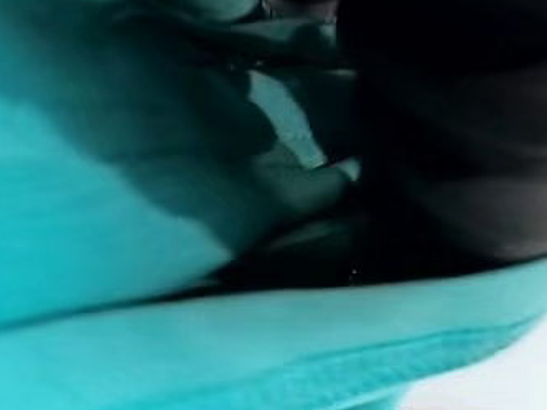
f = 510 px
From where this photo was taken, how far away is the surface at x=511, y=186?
0.079 m

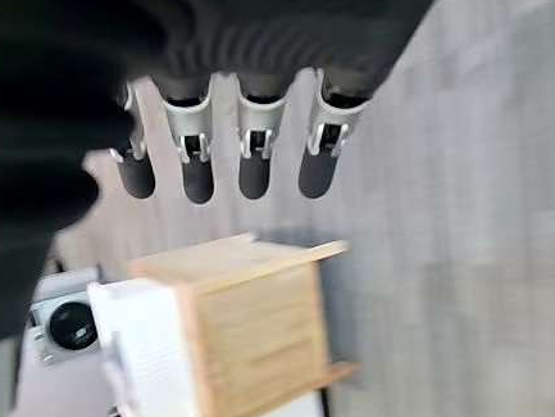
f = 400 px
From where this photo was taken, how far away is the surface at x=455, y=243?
0.771 m

